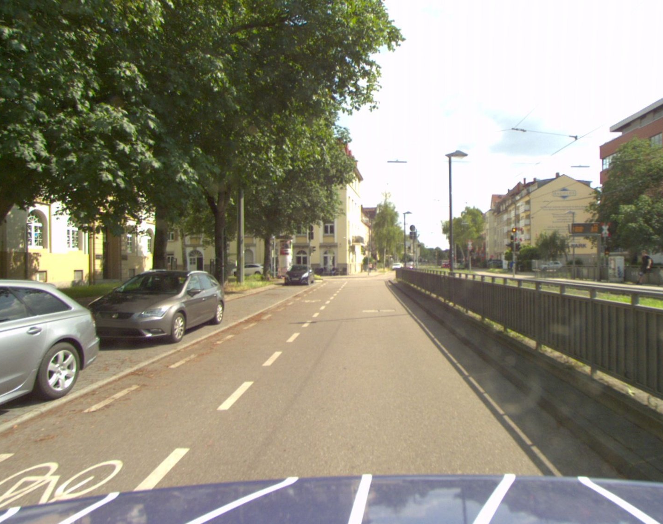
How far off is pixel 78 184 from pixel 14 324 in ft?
14.3

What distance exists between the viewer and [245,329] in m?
11.6

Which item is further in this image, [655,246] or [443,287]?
[655,246]

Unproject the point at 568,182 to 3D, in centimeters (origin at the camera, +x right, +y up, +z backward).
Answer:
(4511, 1491, -7614)

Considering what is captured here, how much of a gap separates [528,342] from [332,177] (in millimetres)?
17967

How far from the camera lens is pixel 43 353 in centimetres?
517

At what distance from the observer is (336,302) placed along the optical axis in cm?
1813

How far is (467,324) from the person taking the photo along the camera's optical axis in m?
9.27

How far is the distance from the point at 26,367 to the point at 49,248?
27.4 metres

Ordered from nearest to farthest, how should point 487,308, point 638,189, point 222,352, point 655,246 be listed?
point 487,308 < point 222,352 < point 655,246 < point 638,189

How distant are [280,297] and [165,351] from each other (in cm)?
1205

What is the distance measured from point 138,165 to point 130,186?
54 centimetres

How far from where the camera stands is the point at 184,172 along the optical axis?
28.0 feet

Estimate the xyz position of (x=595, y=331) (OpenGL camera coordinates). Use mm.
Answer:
(2698, -707, -4056)

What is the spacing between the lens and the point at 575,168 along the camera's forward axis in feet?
86.9

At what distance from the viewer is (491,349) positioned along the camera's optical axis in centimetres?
716

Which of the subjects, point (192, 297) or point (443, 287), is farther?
point (443, 287)

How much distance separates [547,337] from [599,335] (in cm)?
131

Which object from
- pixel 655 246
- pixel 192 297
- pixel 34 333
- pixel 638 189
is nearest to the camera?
pixel 34 333

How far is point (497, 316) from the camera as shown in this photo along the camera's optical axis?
7389 mm

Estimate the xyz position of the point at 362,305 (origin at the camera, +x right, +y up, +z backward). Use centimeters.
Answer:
(127, -165, -1602)

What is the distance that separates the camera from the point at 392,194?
251 ft
